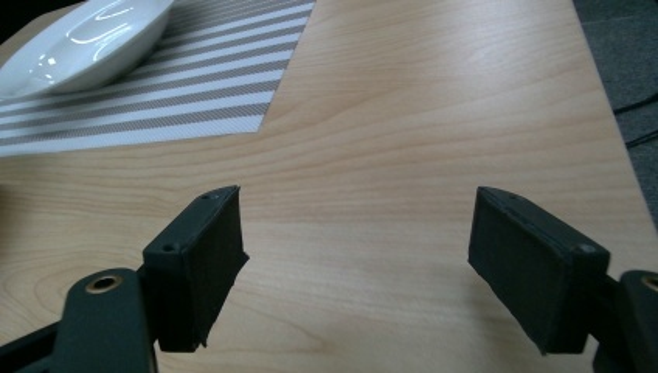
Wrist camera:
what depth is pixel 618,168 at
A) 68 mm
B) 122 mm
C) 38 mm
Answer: B) 122 mm
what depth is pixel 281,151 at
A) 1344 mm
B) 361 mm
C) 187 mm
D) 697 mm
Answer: C) 187 mm
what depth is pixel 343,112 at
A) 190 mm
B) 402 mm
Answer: A) 190 mm
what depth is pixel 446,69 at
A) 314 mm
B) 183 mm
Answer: B) 183 mm
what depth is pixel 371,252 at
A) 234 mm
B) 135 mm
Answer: B) 135 mm
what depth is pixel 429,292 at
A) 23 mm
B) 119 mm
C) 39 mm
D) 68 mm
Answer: B) 119 mm
